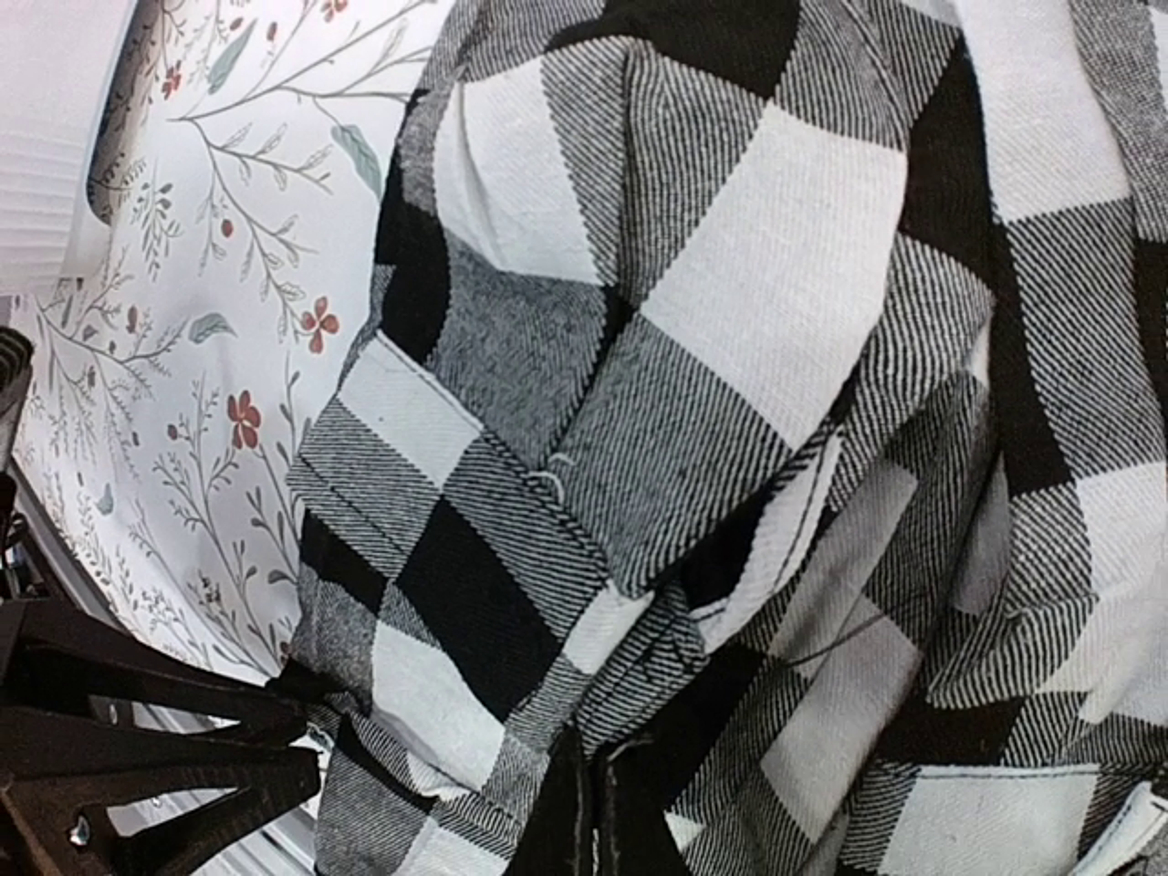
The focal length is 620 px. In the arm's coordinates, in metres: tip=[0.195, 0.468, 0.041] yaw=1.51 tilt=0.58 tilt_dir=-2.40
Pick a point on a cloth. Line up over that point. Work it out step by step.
Cloth: at (736, 446)
Going straight down, the gripper lands at: (659, 680)
Error right in the image: about 0.021 m
Error up in the image: about 0.050 m
Image right, in the arm's axes = (cos(yaw), sin(yaw)) = (cos(1.51), sin(1.51)) = (0.061, 0.998)
Image up, in the arm's axes = (-sin(yaw), cos(yaw)) = (-0.998, 0.061)
Move = error right * image right + error up * image up = 0.021 * (0.061, 0.998) + 0.050 * (-0.998, 0.061) = (-0.049, 0.024) m
Goal = tip + move = (0.195, 0.468) + (-0.049, 0.024) = (0.146, 0.492) m
Distance to move = sqrt((-0.049)^2 + 0.024^2) = 0.055 m
Lined up before the move (within 0.02 m)? 0.055 >= 0.02, so no
